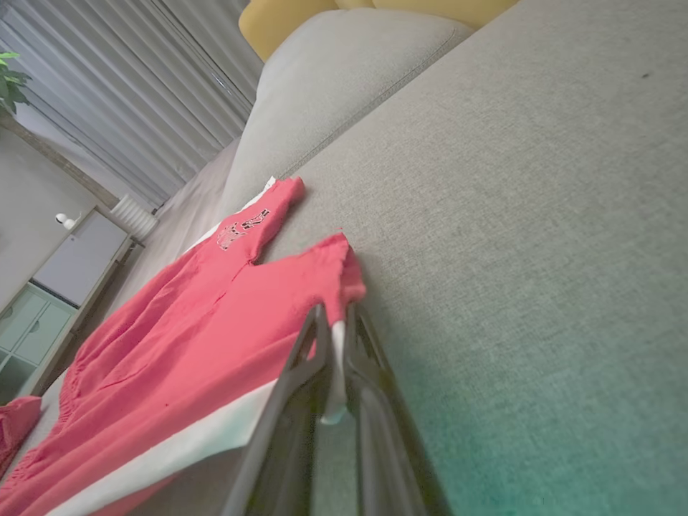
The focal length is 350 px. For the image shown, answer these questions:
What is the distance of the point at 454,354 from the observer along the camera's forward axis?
0.475 feet

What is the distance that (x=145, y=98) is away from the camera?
334.1 centimetres

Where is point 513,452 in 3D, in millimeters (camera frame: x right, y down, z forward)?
(56, 64, 113)

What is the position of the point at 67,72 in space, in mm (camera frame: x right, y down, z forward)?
(-2461, -1658, 3117)

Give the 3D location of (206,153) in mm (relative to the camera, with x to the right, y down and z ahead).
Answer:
(-1419, -1068, 3682)

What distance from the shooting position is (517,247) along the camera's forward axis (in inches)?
6.21

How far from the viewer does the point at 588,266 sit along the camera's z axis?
136 mm

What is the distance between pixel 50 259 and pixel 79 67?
1.997 m

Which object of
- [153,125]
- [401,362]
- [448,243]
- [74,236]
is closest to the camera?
[401,362]

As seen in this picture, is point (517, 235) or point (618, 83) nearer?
point (517, 235)

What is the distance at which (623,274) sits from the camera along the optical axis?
0.127 m

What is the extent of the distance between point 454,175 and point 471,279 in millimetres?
78

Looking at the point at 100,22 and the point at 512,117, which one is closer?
the point at 512,117

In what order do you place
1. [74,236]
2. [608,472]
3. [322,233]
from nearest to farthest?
[608,472] < [322,233] < [74,236]

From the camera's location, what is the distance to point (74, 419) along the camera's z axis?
9.82 inches

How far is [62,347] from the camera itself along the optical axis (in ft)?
6.542

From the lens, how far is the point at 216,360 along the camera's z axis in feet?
0.611

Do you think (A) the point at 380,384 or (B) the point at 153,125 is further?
(B) the point at 153,125

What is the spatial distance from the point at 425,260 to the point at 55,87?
168.58 inches

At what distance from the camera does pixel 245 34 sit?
8.381ft

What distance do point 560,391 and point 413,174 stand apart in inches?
6.35

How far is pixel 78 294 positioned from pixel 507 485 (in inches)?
108.50

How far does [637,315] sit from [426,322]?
75 millimetres
